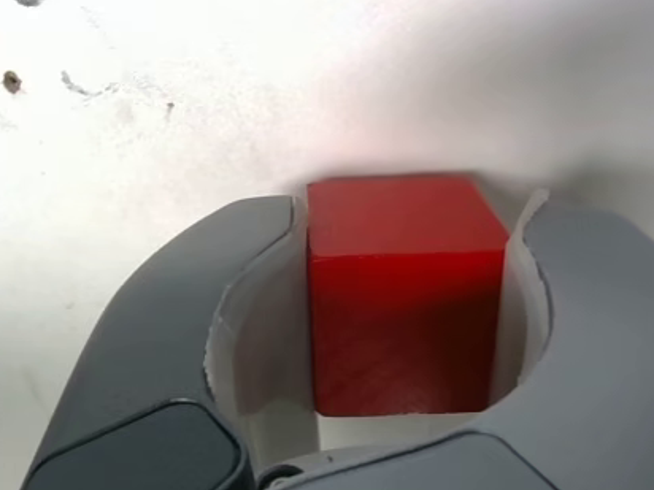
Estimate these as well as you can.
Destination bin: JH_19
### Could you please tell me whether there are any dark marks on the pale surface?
Yes, there are a few.

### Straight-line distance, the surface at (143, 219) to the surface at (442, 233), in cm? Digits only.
8.7

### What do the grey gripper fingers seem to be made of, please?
The grey gripper fingers seem to be made of plastic.

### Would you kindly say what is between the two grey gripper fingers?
A red cube

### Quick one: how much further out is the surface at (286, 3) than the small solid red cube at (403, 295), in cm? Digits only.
2.8

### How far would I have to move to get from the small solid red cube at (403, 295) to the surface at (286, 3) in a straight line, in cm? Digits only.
7.5

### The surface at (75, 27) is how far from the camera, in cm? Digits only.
14.7

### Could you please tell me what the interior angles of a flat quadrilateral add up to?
The interior angles of a flat quadrilateral add up to 360 degrees.

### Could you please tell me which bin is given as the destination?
JH_19

